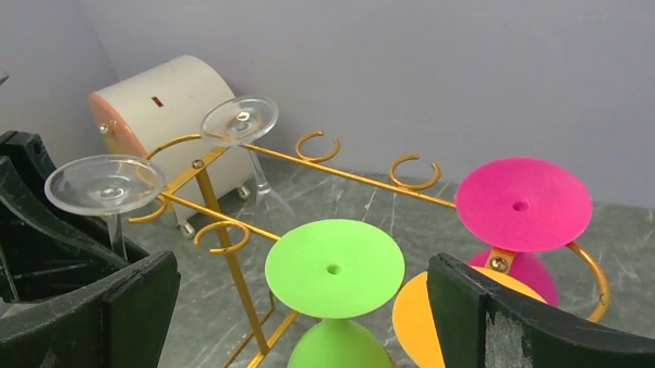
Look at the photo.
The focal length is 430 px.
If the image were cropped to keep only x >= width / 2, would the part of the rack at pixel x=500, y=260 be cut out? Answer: no
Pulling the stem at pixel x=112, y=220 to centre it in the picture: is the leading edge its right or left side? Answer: right
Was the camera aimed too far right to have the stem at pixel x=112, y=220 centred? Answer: yes
